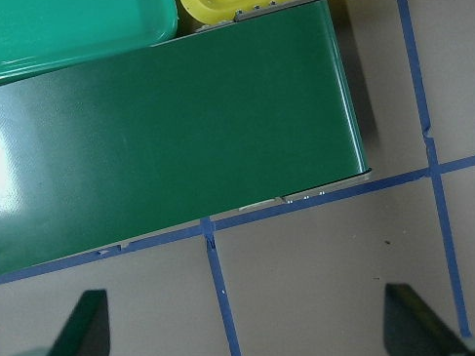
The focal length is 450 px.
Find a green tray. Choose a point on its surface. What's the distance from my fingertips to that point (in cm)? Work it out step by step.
Where the fingertips would meet: at (243, 297), depth: about 16.0 cm
Green tray: at (48, 167), depth: about 37.1 cm
Ahead = object depth - fingertip depth = 37.1 - 16.0 = 21.1 cm
Right of the fingertips: about -14.4 cm
Down from the fingertips: about -3.0 cm
Distance = sqrt(ahead^2 + right^2 + down^2) = sqrt(21.1^2 + (-14.4)^2 + (-3.0)^2) = 25.7 cm
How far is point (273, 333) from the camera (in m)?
0.467
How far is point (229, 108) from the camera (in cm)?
37.3
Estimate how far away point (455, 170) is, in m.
0.462
